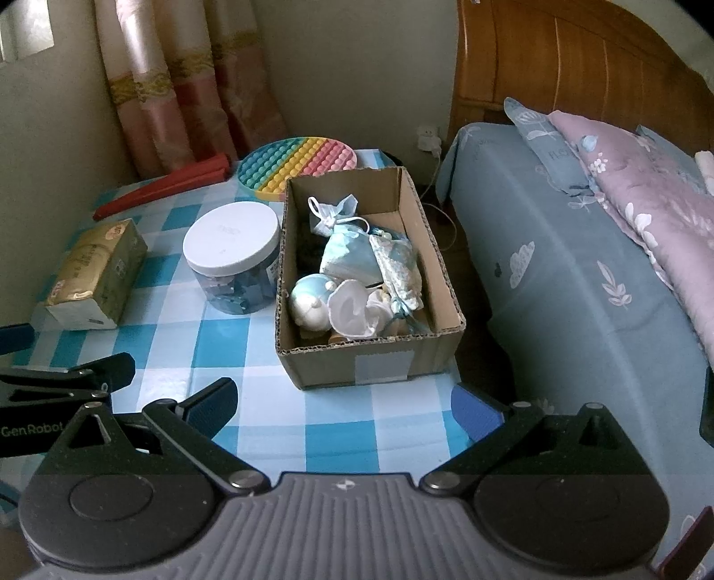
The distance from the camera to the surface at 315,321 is 10 inches.
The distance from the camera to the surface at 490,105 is 35 inches.
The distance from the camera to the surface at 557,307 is 22 inches.
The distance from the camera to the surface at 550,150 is 28 inches.
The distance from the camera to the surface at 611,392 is 15 inches.
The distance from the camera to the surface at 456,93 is 35 inches.
